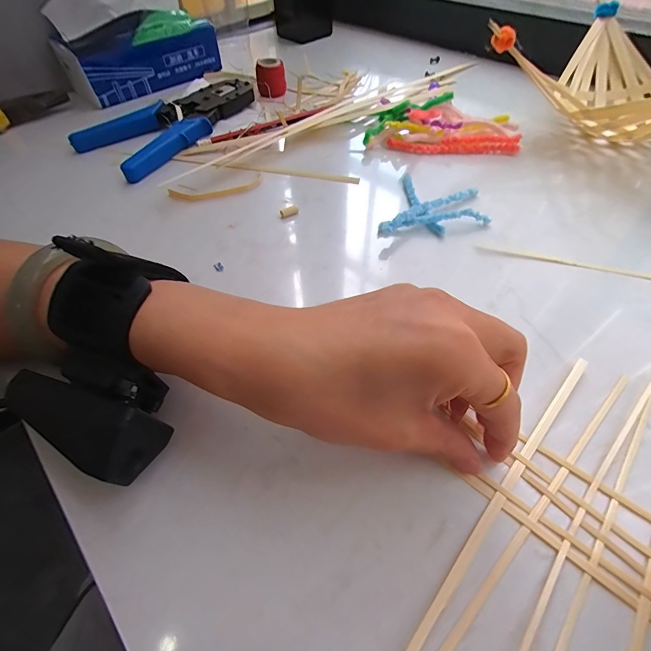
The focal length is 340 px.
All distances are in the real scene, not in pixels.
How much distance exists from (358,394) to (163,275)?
0.347ft

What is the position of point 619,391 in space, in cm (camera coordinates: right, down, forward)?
(15.7, 3.5, 18.3)

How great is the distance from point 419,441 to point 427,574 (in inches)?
2.16

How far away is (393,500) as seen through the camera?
153mm

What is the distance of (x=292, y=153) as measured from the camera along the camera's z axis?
0.355 m

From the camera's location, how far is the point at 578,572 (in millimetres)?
137

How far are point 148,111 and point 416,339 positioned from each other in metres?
0.409

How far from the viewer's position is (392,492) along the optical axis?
155 mm

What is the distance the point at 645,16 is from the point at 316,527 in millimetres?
591

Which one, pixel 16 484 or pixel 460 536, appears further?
pixel 16 484

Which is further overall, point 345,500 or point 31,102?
point 31,102

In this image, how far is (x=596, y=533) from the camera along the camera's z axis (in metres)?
0.144

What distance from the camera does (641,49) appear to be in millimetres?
365

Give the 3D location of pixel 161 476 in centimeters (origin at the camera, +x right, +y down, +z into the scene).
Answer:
(-7.7, 7.1, 16.1)

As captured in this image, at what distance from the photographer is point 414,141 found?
0.332 metres

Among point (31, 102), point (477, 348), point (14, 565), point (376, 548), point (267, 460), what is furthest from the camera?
point (14, 565)

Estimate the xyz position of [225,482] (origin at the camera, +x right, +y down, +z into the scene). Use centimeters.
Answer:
(-4.6, 7.3, 16.0)

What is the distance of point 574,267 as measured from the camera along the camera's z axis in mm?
238

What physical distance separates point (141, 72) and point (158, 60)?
0.028 m

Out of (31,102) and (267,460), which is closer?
(267,460)

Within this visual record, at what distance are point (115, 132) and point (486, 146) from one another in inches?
14.53

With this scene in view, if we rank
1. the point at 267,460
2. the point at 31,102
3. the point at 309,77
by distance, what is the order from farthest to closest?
the point at 309,77, the point at 31,102, the point at 267,460

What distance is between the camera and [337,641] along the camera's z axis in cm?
12.7
